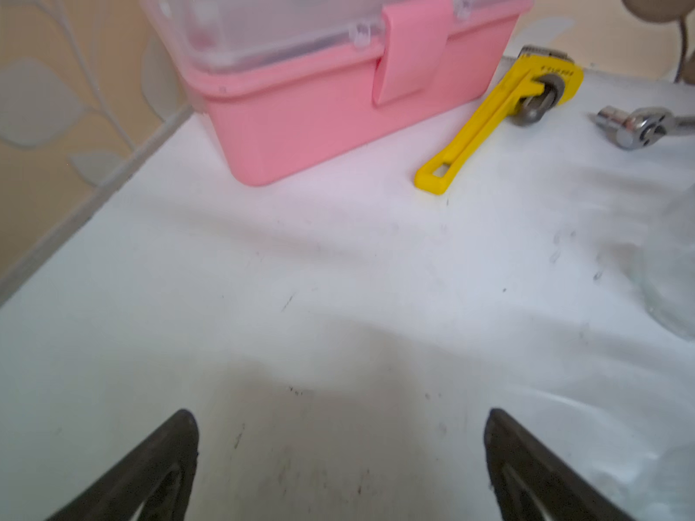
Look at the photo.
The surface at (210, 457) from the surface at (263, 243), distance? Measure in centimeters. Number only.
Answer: 11.5
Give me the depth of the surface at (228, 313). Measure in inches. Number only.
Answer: 6.7
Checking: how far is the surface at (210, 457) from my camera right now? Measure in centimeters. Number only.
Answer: 13.2
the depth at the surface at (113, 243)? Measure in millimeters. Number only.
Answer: 193
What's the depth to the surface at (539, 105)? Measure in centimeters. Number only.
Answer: 25.7
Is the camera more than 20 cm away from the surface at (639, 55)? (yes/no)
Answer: Yes.
